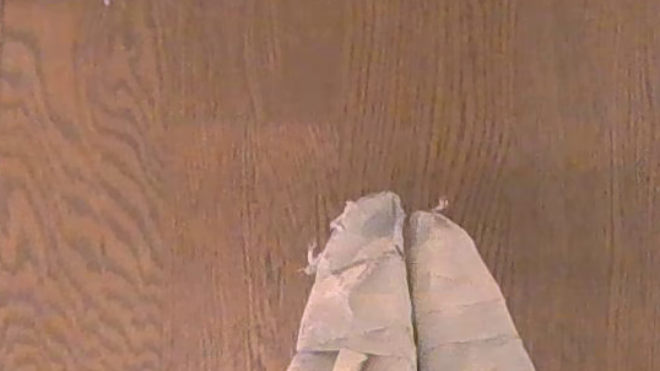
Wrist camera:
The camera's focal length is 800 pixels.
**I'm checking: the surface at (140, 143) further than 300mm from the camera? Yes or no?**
yes

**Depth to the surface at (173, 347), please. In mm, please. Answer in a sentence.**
I'd say 614mm.

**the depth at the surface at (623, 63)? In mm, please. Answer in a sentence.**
Its depth is about 632mm.

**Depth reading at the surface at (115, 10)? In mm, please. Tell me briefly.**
Approximately 649mm.

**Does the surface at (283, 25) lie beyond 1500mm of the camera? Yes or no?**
no

